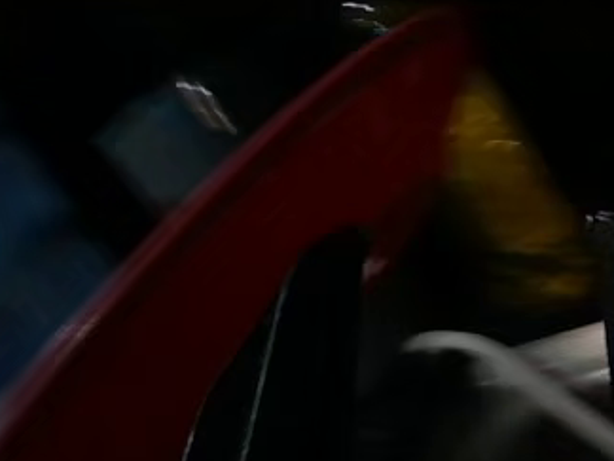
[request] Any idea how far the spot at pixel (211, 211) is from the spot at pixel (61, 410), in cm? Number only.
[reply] 4.4
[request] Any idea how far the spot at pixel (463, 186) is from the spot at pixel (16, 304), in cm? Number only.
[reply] 35.7
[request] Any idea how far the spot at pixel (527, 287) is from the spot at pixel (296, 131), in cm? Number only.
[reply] 35.6
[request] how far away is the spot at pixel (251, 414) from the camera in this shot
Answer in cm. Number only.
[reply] 7.6
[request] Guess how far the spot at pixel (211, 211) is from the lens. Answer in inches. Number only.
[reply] 6.2
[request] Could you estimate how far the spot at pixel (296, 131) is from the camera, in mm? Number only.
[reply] 175
